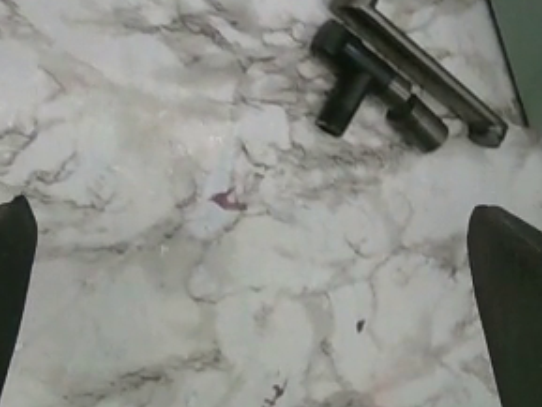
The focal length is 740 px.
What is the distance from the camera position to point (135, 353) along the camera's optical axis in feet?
1.413

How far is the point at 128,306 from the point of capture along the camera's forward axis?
42.4 cm

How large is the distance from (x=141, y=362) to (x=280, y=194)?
5.31 inches

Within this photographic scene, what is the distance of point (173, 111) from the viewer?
16.89 inches

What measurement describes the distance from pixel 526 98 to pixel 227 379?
34.3cm

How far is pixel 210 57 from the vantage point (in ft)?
1.444

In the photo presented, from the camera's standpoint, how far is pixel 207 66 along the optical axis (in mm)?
440

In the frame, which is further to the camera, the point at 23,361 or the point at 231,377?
the point at 231,377

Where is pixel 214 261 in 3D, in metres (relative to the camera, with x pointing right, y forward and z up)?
(-0.034, 0.456, -0.035)

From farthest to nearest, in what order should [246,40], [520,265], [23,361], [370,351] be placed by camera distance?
[370,351], [246,40], [23,361], [520,265]

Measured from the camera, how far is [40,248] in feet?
1.283

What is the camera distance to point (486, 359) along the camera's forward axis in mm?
626

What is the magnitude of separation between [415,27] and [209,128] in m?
0.196

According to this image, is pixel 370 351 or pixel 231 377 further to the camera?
pixel 370 351

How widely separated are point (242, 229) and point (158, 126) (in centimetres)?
8.8

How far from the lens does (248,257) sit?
0.471m

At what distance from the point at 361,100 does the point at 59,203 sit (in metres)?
0.209

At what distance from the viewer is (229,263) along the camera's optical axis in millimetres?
463

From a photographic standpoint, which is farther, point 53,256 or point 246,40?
point 246,40

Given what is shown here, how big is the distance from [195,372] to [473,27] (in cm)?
34.6

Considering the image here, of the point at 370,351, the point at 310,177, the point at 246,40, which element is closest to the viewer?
the point at 246,40

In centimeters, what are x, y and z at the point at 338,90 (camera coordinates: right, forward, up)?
(4.5, 48.6, 7.5)

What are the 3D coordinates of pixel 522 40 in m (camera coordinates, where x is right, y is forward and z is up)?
(0.203, 0.578, 0.131)
